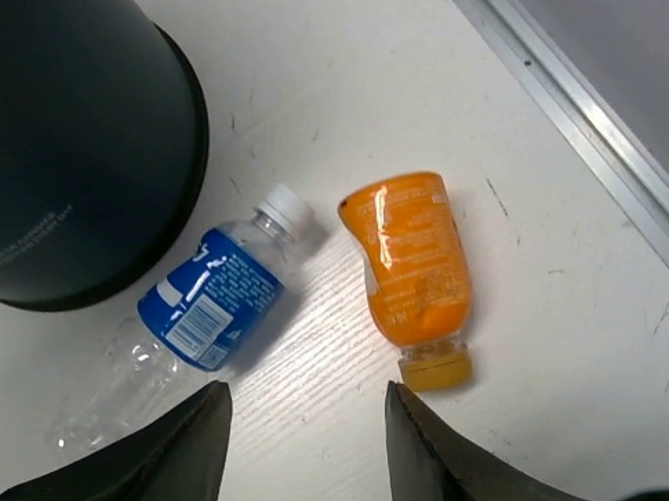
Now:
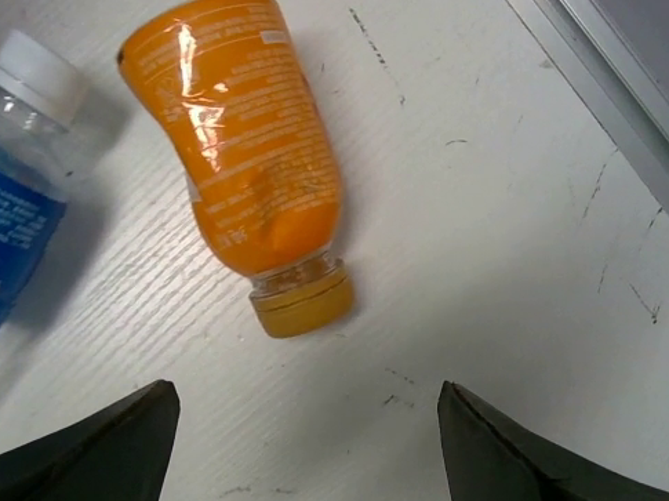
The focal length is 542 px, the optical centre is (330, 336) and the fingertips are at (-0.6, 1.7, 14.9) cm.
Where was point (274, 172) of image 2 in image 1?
[430, 280]
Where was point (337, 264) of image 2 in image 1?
[461, 346]
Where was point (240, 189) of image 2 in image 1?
[407, 288]
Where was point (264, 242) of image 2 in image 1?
[417, 323]
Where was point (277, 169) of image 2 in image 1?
[432, 278]
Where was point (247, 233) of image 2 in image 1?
[407, 316]
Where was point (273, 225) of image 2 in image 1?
[425, 313]
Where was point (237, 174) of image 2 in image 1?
[407, 278]
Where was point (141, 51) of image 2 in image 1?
[359, 202]
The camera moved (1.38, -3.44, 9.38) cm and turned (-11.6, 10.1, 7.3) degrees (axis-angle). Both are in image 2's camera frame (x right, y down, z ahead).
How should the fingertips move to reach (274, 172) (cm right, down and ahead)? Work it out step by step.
In image 1: (430, 280)
Lens distortion: small
With the camera's turn undone = (430, 280) rotated by (11.6, -10.1, -7.3) degrees = (320, 160)
Shift in x = 320 - 274 = 46 px
Pixels from centre = 320 - 330 = -10 px
Depth = (focal length * move right - pixels from centre * move ahead) / shift = (542 * 1.38 - (-10) * 9.38) / 46 = (747.96 - (-93.8)) / 46 = 841.76 / 46 = 18.3 cm
Right of the camera = (x - centre x) * depth / focal length = (274 - 330) * 18.3 / 542 = -1.9 cm
Down from the camera = (y - centre y) * depth / focal length = (172 - 336) * 18.3 / 542 = -5.5 cm
From the fingertips = (right, down, depth) - fingertips = (-1.9, -5.5, 18.3) - (-0.6, 1.7, 14.9) = (-1.3, -7.2, 3.4) cm
Between the fingers? no
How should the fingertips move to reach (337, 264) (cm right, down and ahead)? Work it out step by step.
In image 1: (461, 346)
Lens distortion: small
With the camera's turn undone = (461, 346) rotated by (11.6, -10.1, -7.3) degrees = (358, 226)
Shift in y = 226 - 264 = -38 px
Pixels from centre = 226 - 336 = -110 px
Depth = (focal length * move down - pixels from centre * move ahead) / shift = (542 * (-3.44) - (-110) * 9.38) / (-38) = (-1864.48 - (-1031.8)) / (-38) = -832.68 / (-38) = 21.9 cm
Right of the camera = (x - centre x) * depth / focal length = (337 - 330) * 21.9 / 542 = 0.3 cm
Down from the camera = (y - centre y) * depth / focal length = (264 - 336) * 21.9 / 542 = -2.9 cm
From the fingertips = (right, down, depth) - fingertips = (0.3, -2.9, 21.9) - (-0.6, 1.7, 14.9) = (0.9, -4.6, 7.0) cm
Between the fingers? no
